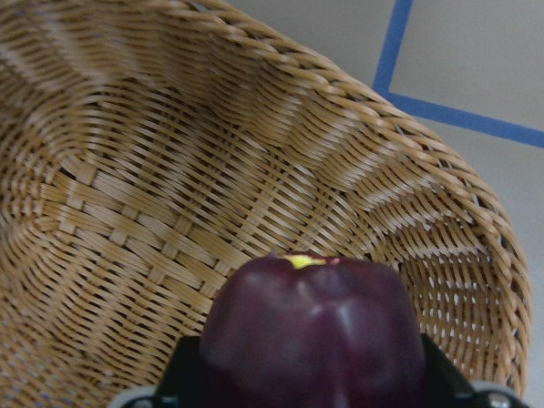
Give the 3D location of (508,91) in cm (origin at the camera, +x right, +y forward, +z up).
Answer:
(14.0, 25.0, 6.7)

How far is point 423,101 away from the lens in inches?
9.85

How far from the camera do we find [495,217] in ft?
0.65

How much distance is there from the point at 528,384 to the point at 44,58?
34.9 centimetres

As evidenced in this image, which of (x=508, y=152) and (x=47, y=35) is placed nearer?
(x=47, y=35)

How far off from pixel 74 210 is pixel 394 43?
209 millimetres

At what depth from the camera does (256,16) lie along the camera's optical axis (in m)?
0.24

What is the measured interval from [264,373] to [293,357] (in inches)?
0.40

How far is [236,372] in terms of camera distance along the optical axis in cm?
12.7

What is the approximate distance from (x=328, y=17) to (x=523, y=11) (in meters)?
0.11

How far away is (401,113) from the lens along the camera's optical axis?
19.3 cm

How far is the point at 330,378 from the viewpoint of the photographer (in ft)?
0.40

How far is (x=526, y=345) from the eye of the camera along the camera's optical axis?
0.21 metres

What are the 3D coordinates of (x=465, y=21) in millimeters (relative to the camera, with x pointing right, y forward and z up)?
(112, 244, 106)

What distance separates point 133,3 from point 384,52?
14.1cm

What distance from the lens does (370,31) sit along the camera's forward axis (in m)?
0.24

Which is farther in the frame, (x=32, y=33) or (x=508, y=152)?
(x=508, y=152)

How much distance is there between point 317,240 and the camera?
0.25m

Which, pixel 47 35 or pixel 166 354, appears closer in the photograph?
pixel 47 35

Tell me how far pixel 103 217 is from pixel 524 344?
23.1 centimetres

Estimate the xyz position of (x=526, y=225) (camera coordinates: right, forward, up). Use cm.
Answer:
(15.7, 26.2, -1.3)
